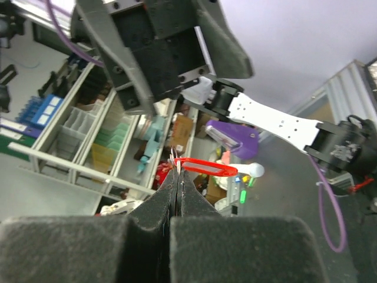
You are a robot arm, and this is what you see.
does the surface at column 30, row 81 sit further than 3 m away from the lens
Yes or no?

No.

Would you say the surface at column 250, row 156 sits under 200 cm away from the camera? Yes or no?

Yes.

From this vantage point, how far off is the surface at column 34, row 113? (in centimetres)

205.8 cm.

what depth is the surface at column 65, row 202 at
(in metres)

2.211 m.

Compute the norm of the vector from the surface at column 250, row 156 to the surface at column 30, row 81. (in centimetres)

252.5 cm.

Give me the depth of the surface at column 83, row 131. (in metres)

2.096 m.

